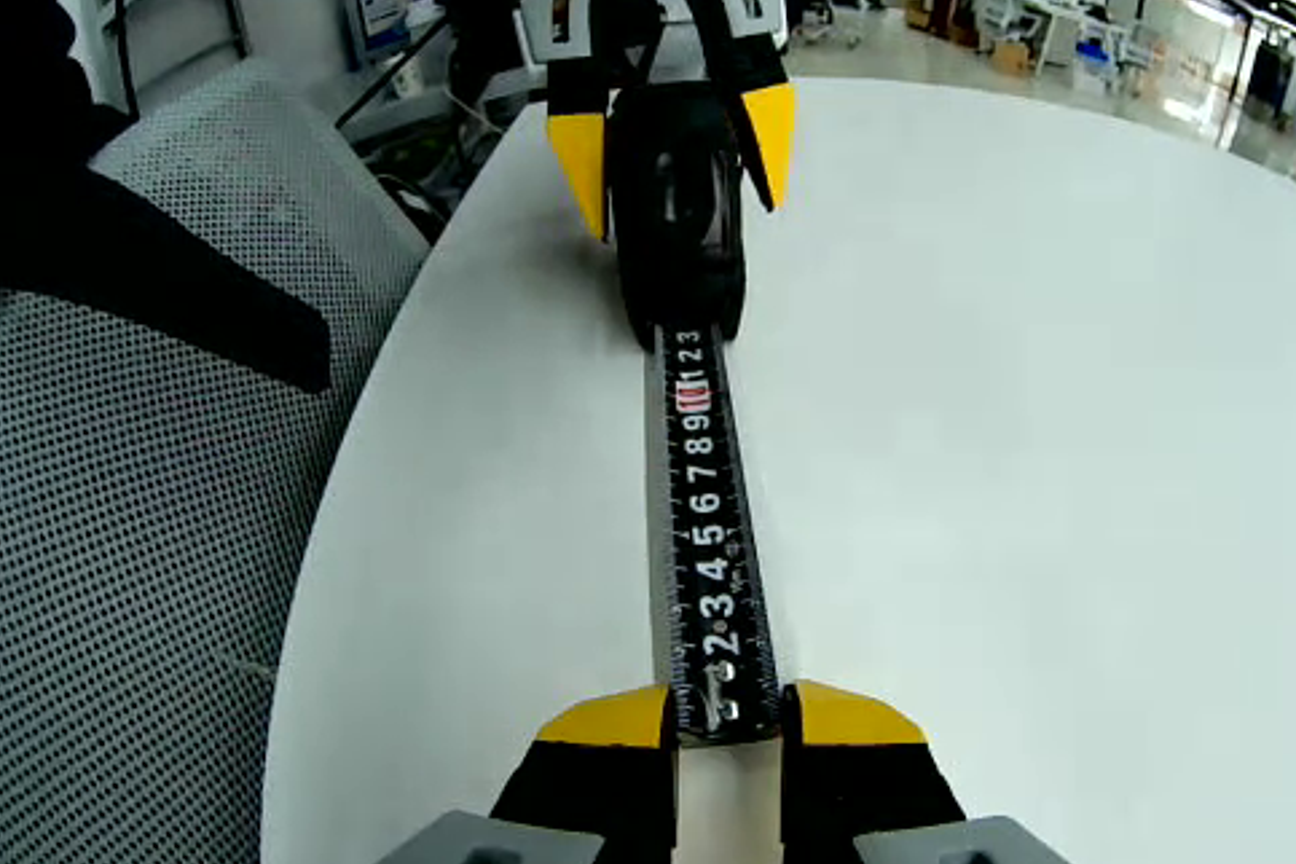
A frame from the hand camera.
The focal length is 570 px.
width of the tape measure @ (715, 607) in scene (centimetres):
2.5
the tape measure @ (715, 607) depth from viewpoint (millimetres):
131
